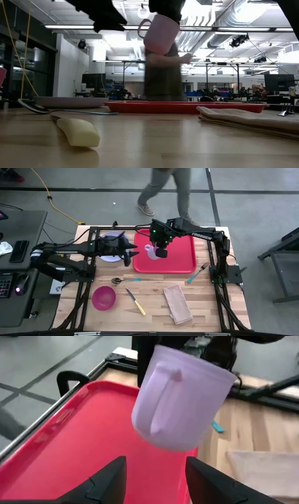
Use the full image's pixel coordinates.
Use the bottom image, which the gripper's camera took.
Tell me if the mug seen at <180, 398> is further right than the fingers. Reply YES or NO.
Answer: YES
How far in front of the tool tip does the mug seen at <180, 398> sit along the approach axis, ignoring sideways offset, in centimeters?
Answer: 5.8 cm forward.
